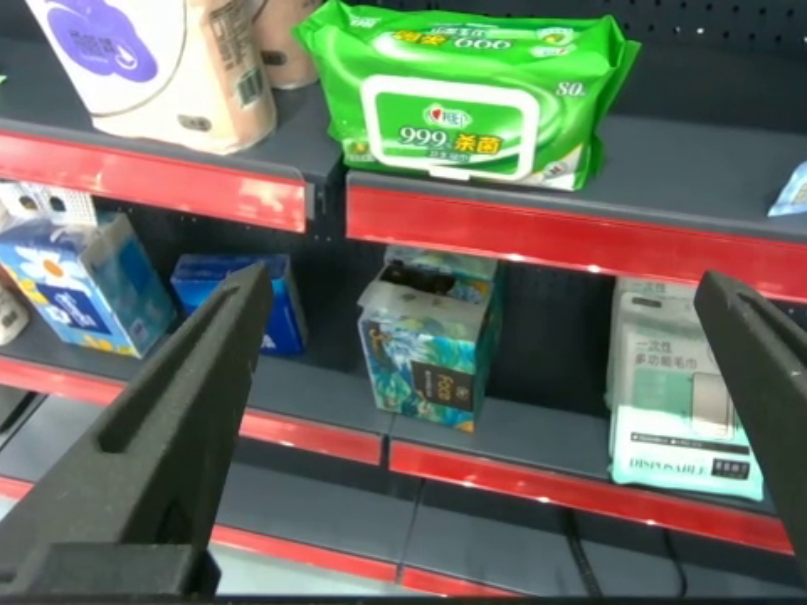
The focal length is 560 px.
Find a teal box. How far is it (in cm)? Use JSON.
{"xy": [79, 268], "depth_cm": 64.5}
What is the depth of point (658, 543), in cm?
94.0
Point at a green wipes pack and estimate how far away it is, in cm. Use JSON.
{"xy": [471, 94], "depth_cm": 34.5}
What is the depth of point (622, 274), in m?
0.406
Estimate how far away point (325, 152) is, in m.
0.428
